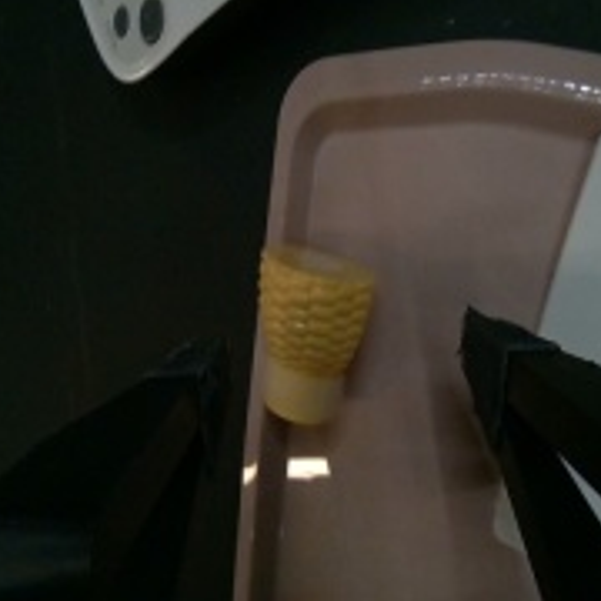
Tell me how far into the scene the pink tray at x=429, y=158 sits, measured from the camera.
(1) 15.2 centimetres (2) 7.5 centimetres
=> (1) 15.2 centimetres
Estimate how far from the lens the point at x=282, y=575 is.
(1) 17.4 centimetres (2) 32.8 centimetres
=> (1) 17.4 centimetres
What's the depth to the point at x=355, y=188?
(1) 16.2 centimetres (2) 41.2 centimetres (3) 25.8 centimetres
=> (1) 16.2 centimetres
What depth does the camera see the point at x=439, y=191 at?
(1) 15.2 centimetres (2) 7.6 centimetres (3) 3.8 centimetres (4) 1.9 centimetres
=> (1) 15.2 centimetres
